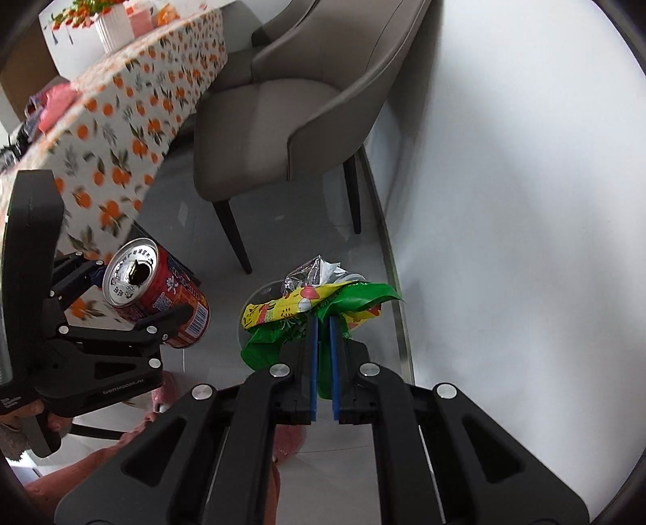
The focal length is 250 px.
<question>Depth check: which is nearer the camera, the chair at column 282, row 108 or the grey floor at column 306, row 214? Answer in JSON.</question>
<answer>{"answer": "chair"}</answer>
<question>Need to know the nearer one: the spot at pixel column 404, row 147 or the spot at pixel column 312, row 116. Answer in JSON.</question>
<answer>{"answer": "spot at pixel column 312, row 116"}</answer>
<question>i need the depth for the spot at pixel column 154, row 91
I need it in inches. Answer in JSON.</question>
<answer>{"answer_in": 11.5}</answer>
<question>I'd like to know the distance between the spot at pixel column 357, row 224 and the grey floor at column 306, row 214. I need it in inches. Answer in JSON.</question>
<answer>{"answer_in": 8.4}</answer>
<question>How far is the spot at pixel column 357, row 224 from where the picture was taken? I need it in inches. Answer in JSON.</question>
<answer>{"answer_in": 34.2}</answer>
<question>Tell me how far into the scene the spot at pixel column 294, row 202 sits, measured from the camera. I need it in inches. Answer in JSON.</question>
<answer>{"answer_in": 38.7}</answer>
<question>What's the distance to the spot at pixel column 394, row 204 from the camera position? I need it in inches. Answer in JSON.</question>
<answer>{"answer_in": 28.8}</answer>
<question>The chair at column 282, row 108 to the spot at pixel column 294, row 202, how far? I need it in inches. Answer in JSON.</question>
<answer>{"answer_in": 18.0}</answer>
